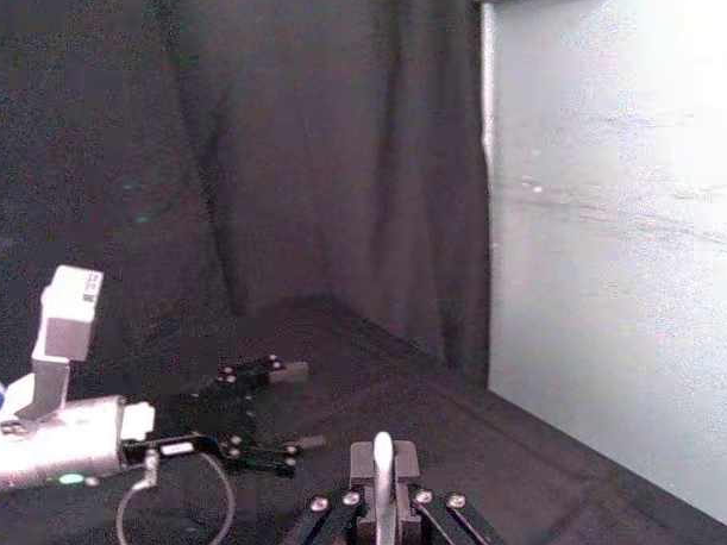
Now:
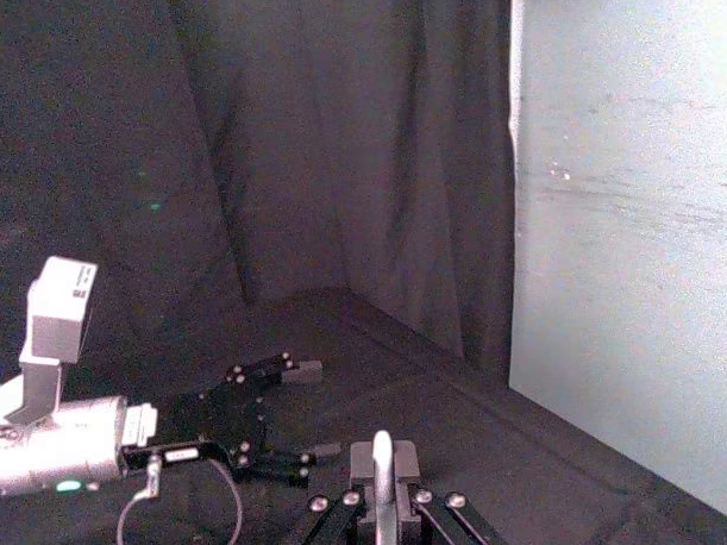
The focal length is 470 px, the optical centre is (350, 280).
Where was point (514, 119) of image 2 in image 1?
[488, 135]
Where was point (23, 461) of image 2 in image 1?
[30, 455]
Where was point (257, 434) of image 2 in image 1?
[247, 429]
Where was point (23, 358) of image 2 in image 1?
[36, 357]
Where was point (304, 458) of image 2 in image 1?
[290, 450]
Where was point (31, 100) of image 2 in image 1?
[26, 116]
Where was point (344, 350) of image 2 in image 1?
[328, 354]
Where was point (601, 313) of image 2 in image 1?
[572, 317]
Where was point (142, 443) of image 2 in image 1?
[140, 438]
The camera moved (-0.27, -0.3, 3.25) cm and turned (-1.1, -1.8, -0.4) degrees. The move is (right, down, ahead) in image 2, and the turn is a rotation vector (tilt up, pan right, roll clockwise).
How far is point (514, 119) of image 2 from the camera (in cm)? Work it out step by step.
In image 1: (488, 135)
Lens distortion: small
With the camera's turn undone = (488, 135) rotated by (1.1, 1.8, 0.4) degrees = (506, 125)
Shift in x = 506 - 514 = -8 px, too small to triangulate
Depth ~ 77.3 cm
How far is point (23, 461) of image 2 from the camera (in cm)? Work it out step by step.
In image 1: (30, 455)
Lens distortion: small
With the camera's turn undone = (30, 455) rotated by (1.1, 1.8, 0.4) degrees = (52, 439)
Shift in x = 52 - 23 = 29 px
Pixels from centre = 52 - 350 = -298 px
Depth = (focal length * move right - pixels from centre * move ahead) / shift = (470 * (-0.27) - (-298) * 3.25) / 29 = (-126.9 - (-968.5)) / 29 = 841.6 / 29 = 29.0 cm
